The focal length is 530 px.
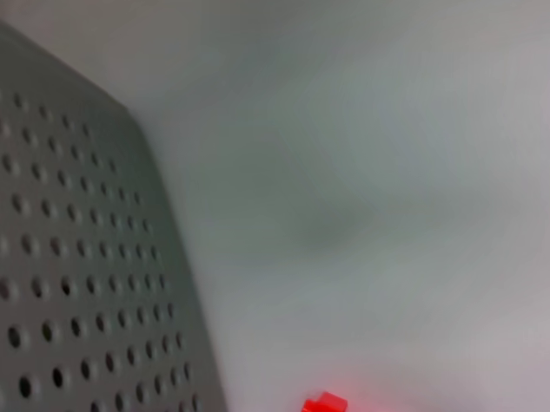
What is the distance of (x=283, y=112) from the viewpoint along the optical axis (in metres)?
0.210

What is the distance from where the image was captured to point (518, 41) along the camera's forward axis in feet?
0.628

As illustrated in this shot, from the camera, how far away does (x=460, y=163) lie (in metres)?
0.192

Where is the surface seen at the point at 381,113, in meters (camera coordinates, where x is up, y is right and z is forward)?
(0.035, 0.040, 0.201)

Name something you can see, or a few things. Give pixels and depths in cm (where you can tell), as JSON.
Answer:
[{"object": "block", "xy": [324, 402]}, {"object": "bin wall", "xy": [67, 259], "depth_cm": 13.1}]

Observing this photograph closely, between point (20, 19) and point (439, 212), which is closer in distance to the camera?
point (439, 212)

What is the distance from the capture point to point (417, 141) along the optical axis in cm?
19.6

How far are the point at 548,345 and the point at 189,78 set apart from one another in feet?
0.549

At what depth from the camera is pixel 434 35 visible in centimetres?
19.9

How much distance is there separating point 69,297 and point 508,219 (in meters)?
0.144

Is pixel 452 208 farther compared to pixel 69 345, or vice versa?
pixel 452 208

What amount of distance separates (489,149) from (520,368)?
76mm

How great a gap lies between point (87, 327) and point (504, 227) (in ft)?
0.458

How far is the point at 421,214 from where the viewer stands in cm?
19.4

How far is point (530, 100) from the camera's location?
189mm

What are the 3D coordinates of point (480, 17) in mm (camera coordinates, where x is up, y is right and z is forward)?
(69, 75, 196)

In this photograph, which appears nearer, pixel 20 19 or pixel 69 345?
pixel 69 345

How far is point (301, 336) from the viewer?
0.200 m
